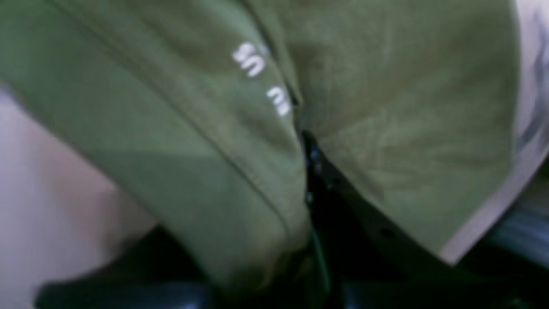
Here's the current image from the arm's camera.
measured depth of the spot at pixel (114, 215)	0.095 meters
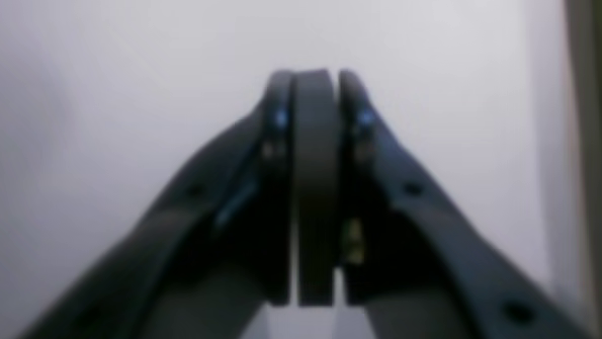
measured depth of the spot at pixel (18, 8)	0.182 meters
